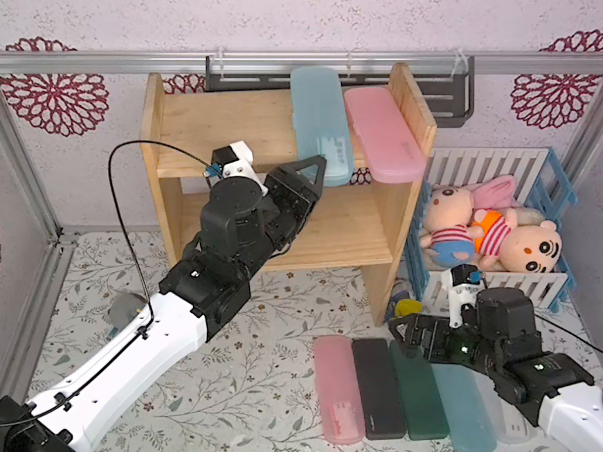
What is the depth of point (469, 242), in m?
1.061
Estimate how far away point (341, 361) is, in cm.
100.4
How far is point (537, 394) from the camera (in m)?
0.571
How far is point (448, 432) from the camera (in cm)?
90.7
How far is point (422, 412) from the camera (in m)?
0.930
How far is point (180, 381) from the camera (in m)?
0.984
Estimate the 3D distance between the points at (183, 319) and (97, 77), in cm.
67.5
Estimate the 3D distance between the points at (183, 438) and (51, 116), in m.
0.694
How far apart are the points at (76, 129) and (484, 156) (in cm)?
86.8
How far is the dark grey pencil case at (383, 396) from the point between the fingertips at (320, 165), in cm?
46.2
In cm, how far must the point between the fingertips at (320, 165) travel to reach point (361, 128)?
10.5
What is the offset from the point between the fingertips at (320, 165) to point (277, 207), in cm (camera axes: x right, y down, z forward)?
-5.9, 6.7, -7.7
